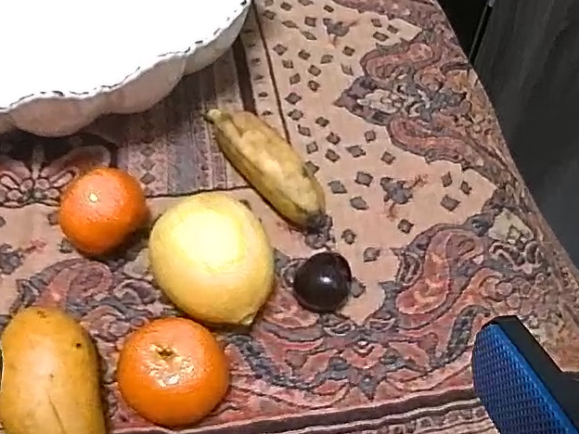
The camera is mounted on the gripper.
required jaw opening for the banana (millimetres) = 30
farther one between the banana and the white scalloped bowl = white scalloped bowl
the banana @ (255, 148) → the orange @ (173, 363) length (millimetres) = 132
